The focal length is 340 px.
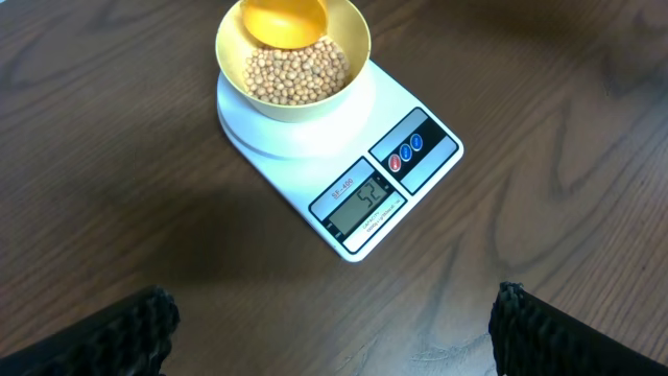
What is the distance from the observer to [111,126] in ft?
1.065

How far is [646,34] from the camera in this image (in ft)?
1.237

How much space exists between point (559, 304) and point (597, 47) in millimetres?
287

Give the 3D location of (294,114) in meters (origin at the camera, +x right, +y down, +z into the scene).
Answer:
(-0.031, -0.056, 0.255)

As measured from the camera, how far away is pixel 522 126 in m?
0.334

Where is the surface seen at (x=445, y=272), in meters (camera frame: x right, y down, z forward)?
(0.092, 0.070, 0.286)

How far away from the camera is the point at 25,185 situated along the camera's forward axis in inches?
11.94

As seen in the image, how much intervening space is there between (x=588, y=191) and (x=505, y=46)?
0.572ft

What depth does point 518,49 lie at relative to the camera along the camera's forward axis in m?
0.366

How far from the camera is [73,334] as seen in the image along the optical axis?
62 mm

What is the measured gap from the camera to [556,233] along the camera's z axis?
29.9 centimetres

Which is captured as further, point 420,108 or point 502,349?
point 420,108

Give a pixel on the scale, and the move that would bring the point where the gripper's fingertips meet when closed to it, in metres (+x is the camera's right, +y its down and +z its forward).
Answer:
(419, 146), offset (0.075, -0.071, 0.208)

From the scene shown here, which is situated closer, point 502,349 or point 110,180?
point 502,349

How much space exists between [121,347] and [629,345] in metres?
0.357

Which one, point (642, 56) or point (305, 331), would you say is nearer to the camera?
point (305, 331)

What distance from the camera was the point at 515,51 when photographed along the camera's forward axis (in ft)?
1.198

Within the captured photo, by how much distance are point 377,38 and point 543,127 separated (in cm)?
19.4
